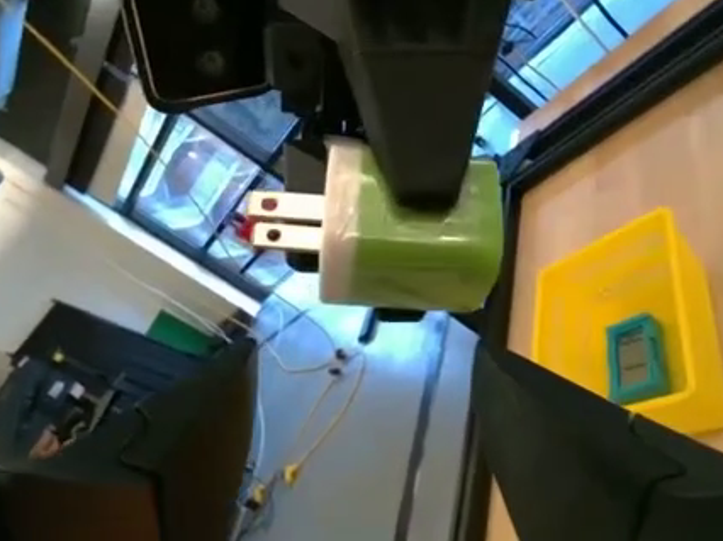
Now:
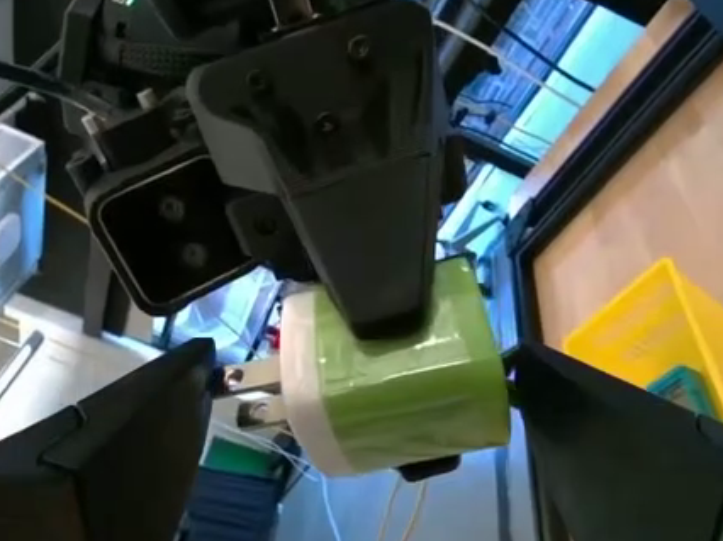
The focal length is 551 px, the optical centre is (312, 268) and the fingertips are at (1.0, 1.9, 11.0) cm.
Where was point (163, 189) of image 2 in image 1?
out of view
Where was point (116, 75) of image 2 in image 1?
out of view
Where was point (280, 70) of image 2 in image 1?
out of view
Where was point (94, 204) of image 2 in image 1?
out of view
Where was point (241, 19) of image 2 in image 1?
out of view
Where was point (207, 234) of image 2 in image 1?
[231, 48]
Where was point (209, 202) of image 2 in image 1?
[241, 15]
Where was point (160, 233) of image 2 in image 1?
[186, 31]
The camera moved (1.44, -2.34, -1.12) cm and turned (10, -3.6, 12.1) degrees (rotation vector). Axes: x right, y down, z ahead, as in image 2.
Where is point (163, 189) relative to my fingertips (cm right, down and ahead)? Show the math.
In image 1: out of view, so can't triangulate
Estimated depth ≈ 17.5 cm
Right of the camera = (x − centre x) × depth ÷ focal length = (163 − 312) × 17.5 ÷ 551 = -4.7 cm
Down from the camera = (y − centre y) × depth ÷ focal length = (189 − 268) × 17.5 ÷ 551 = -2.5 cm
From the fingertips = (right, down, depth) − fingertips = (-4.7, -2.5, 17.5) − (1.0, 1.9, 11.0) = (-5.7, -4.4, 6.5) cm
Between the fingers? no
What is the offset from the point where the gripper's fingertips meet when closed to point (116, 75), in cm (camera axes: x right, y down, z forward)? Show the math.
In image 1: out of view, so can't triangulate
Estimated depth ≈ 21.2 cm
Right of the camera = (x − centre x) × depth ÷ focal length = (116 − 312) × 21.2 ÷ 551 = -7.5 cm
Down from the camera = (y − centre y) × depth ÷ focal length = (75 − 268) × 21.2 ÷ 551 = -7.4 cm
From the fingertips = (right, down, depth) − fingertips = (-7.5, -7.4, 21.2) − (1.0, 1.9, 11.0) = (-8.5, -9.3, 10.2) cm
Between the fingers? no
